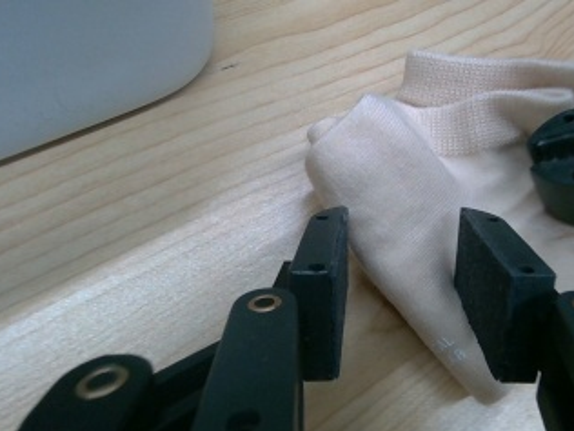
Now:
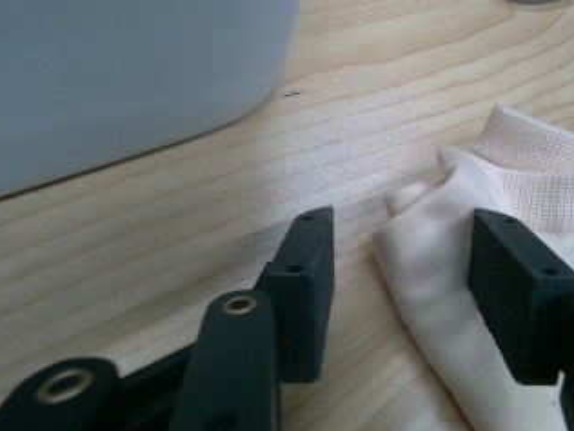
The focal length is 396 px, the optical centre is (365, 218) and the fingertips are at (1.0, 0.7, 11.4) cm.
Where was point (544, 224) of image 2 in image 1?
[462, 149]
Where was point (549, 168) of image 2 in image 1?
[464, 97]
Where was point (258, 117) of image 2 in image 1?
[198, 88]
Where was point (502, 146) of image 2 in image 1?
[419, 87]
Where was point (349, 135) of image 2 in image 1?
[284, 95]
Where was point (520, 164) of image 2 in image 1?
[438, 100]
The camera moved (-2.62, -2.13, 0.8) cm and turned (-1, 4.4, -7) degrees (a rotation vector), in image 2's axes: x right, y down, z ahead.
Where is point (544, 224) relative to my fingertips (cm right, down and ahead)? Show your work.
Same point in image 1: (462, 149)
Lens distortion: small
With the camera's turn undone = (462, 149) rotated by (1, -4.4, 7) degrees = (439, 153)
Shift in x = 439 - 544 = -105 px
Pixels from centre = 439 - 365 = 74 px
Depth = (focal length · move right - pixels from centre · move ahead) / shift = (396 · (-2.62) - 74 · 0.8) / (-105) = (-1037.52 - 59.2) / (-105) = -1096.72 / (-105) = 10.4 cm
Right of the camera = (x - centre x) · depth / focal length = (544 - 365) · 10.4 / 396 = 4.7 cm
Down from the camera = (y - centre y) · depth / focal length = (224 - 218) · 10.4 / 396 = 0.2 cm
Offset = (right, down, depth) - fingertips = (4.7, 0.2, 10.4) - (1.0, 0.7, 11.4) = (3.7, -0.5, -1.0) cm
Between the fingers? maybe
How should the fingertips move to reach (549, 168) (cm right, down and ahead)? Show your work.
Same point in image 1: (464, 97)
Lens distortion: small
With the camera's turn undone = (464, 97) rotated by (1, -4.4, 7) degrees = (447, 103)
Shift in x = 447 - 549 = -102 px
Pixels from centre = 447 - 365 = 82 px
Depth = (focal length · move right - pixels from centre · move ahead) / shift = (396 · (-2.62) - 82 · 0.8) / (-102) = (-1037.52 - 65.6) / (-102) = -1103.12 / (-102) = 10.8 cm
Right of the camera = (x - centre x) · depth / focal length = (549 - 365) · 10.8 / 396 = 5.0 cm
Down from the camera = (y - centre y) · depth / focal length = (168 - 218) · 10.8 / 396 = -1.4 cm
Offset = (right, down, depth) - fingertips = (5.0, -1.4, 10.8) - (1.0, 0.7, 11.4) = (4.0, -2.1, -0.6) cm
Between the fingers? no
